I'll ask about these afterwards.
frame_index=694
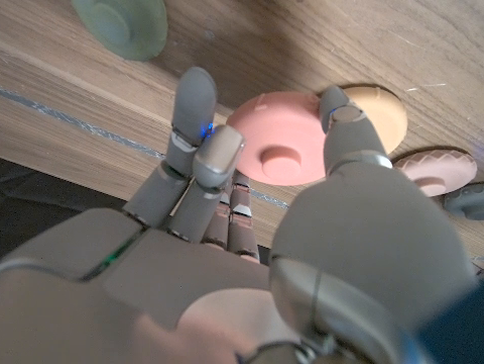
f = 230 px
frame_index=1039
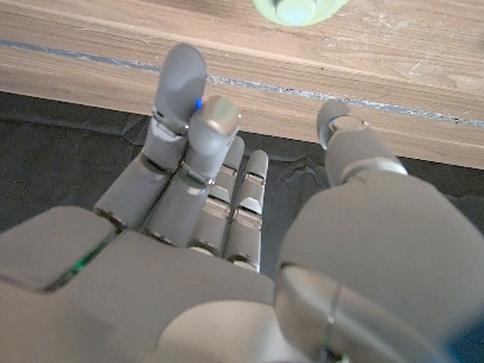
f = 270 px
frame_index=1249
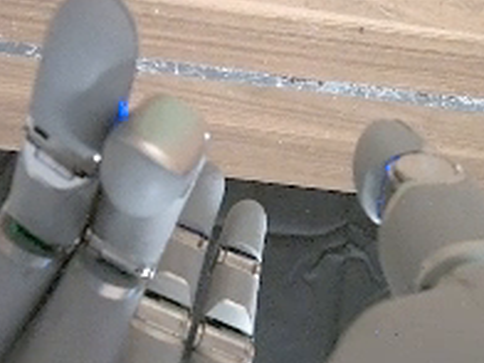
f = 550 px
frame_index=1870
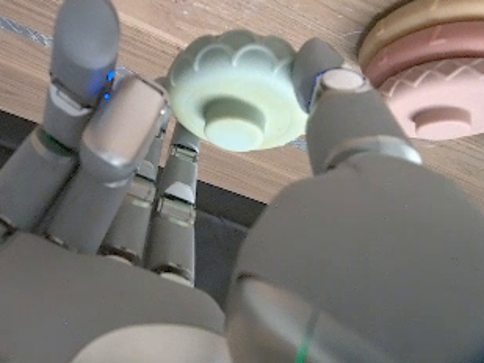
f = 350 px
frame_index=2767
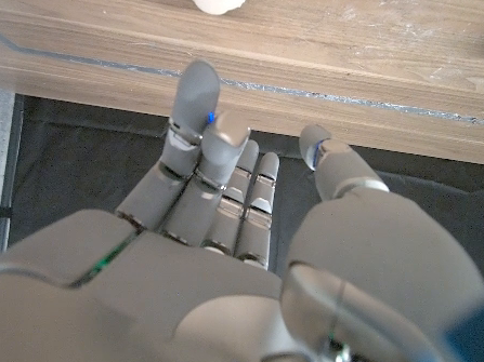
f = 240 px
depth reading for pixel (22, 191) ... 57.9 cm
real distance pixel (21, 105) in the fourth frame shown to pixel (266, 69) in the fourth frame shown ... 45.4 cm
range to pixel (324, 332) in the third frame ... 60.0 cm
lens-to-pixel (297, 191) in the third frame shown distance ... 61.7 cm
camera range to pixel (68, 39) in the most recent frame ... 28.8 cm
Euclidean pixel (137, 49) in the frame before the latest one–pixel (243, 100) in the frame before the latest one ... 20.6 cm
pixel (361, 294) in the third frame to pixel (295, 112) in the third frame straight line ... 27.8 cm
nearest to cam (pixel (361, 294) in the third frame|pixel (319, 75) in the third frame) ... pixel (319, 75) in the third frame
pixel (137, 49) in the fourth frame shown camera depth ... 29.8 cm
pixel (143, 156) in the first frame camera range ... 33.3 cm
